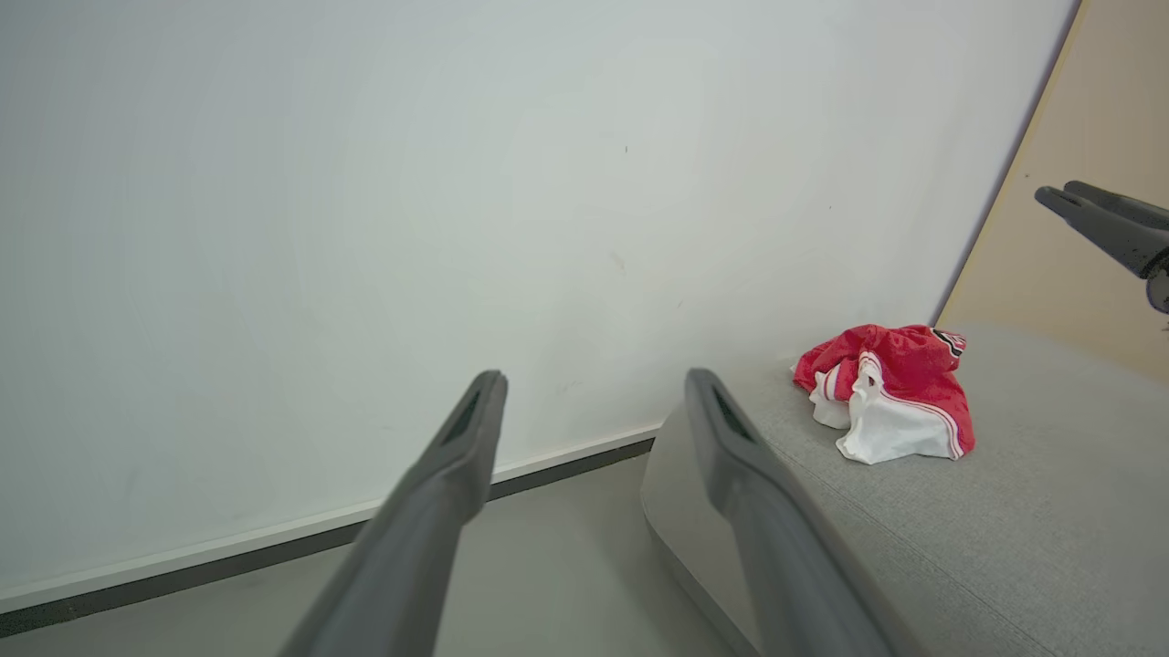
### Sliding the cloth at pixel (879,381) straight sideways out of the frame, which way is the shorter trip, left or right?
Right.

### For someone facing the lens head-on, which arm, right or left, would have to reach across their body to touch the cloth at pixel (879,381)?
Right.

